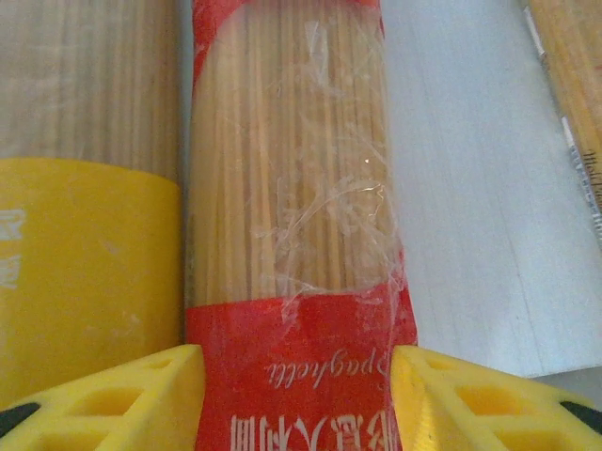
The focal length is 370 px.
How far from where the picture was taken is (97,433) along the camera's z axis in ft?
0.18

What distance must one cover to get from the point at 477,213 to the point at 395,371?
101mm

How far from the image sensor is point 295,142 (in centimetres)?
12.1

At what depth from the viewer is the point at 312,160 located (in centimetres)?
11.9

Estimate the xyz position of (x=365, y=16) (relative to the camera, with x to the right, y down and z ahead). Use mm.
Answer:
(28, -84, 146)

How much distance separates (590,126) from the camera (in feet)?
0.55

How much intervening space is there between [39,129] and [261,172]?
69 millimetres

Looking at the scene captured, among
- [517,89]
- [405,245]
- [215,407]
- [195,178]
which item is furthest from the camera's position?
[517,89]

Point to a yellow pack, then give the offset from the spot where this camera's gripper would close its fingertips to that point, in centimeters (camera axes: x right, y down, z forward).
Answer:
(85, 244), offset (-6.1, -3.0, 1.3)

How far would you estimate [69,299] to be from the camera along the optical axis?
10.0 cm

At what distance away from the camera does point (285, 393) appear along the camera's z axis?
0.10m

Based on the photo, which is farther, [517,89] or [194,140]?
[517,89]

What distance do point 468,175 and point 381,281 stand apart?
3.35 inches

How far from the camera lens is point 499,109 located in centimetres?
17.9

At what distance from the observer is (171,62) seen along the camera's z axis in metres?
0.14

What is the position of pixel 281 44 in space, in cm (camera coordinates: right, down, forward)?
(-0.5, -6.6, 13.2)

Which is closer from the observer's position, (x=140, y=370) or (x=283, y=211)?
(x=140, y=370)

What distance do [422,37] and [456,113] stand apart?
43 millimetres
